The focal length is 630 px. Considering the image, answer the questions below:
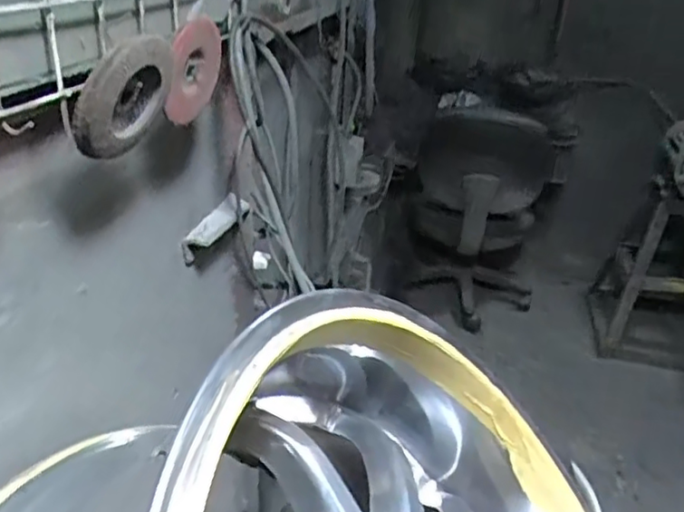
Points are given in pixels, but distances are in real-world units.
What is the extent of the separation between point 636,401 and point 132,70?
1788mm

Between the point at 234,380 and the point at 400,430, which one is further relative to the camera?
the point at 400,430

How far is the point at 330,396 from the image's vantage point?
19.79 inches

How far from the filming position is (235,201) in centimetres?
77.1

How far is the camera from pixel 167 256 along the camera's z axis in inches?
27.26

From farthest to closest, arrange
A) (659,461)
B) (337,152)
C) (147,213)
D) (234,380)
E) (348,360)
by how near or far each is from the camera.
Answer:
1. (659,461)
2. (337,152)
3. (147,213)
4. (348,360)
5. (234,380)

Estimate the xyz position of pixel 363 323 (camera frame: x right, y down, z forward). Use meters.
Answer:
(0.014, 0.045, 0.420)

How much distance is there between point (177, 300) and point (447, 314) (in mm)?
1268

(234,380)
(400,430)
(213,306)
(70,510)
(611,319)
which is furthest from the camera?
(611,319)

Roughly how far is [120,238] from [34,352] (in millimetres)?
134

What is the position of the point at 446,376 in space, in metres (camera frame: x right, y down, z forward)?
(0.084, 0.097, 0.509)

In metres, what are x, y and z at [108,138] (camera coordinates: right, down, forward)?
(-0.169, -0.085, 0.460)

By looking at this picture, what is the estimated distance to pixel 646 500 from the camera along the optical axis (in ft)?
4.945

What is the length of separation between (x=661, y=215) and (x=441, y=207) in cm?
60.2

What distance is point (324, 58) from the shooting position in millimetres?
1132

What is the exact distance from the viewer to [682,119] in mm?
1626

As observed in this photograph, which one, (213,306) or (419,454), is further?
(213,306)

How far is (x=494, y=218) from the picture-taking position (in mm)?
1875

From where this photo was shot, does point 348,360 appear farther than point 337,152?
No

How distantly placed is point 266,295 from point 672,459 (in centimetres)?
129.7

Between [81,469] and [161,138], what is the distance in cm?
31.9

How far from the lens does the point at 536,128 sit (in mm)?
1756

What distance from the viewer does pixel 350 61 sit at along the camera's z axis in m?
1.216
